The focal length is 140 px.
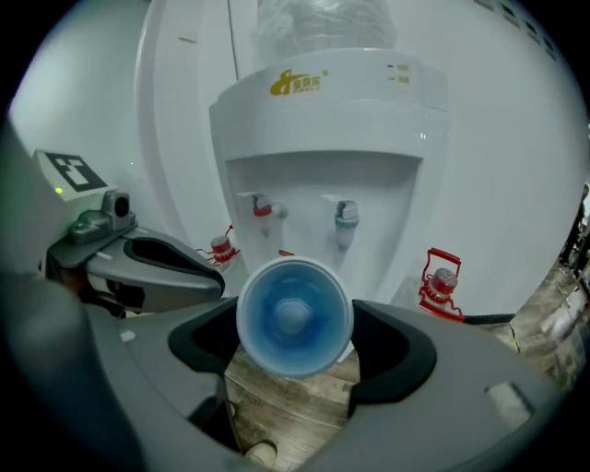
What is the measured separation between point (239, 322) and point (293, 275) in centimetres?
4.5

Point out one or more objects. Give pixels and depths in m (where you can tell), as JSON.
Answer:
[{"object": "red tap", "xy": [262, 206], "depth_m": 0.173}, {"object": "white water dispenser", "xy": [323, 120]}, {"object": "blue tap", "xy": [346, 217], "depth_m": 0.131}]

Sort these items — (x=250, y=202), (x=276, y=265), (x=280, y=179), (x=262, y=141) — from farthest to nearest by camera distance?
(x=250, y=202), (x=280, y=179), (x=262, y=141), (x=276, y=265)

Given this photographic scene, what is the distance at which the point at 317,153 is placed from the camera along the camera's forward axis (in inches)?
6.11

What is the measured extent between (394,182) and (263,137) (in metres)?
0.153

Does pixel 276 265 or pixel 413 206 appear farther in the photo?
pixel 413 206

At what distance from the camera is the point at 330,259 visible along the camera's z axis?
0.748 feet

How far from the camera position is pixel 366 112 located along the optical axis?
9.0cm

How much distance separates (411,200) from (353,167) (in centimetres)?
7.4

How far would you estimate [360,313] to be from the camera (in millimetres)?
65

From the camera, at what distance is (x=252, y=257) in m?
0.281

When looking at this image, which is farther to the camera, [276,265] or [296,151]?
[296,151]

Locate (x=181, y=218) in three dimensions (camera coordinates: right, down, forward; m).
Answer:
(-0.489, -0.067, 0.489)

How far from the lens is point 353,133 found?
4.08 inches

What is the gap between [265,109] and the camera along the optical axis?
0.119 meters

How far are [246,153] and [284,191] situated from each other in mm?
74

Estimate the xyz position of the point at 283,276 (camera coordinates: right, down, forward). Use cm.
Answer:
(-0.9, 2.9, 9.4)

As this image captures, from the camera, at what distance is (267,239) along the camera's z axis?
0.268m
